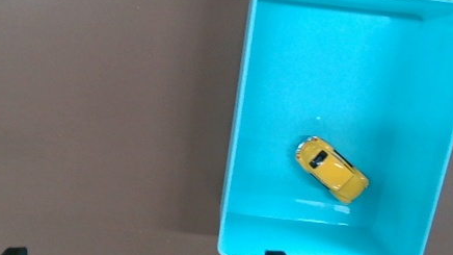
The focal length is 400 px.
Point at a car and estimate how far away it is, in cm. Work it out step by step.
Location: (330, 171)
Opposite edges: (302, 143), (359, 195)
Size in pixels = √((359 - 302)² + (195 - 143)²) = 77 px
Physical size ≈ 10.3 cm
Distance from the camera = focal length · physical size / size in pixels = 400 · 10.3 / 77 = 53.5 cm
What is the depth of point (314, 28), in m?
0.513
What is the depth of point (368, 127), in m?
0.540
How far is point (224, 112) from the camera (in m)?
0.544
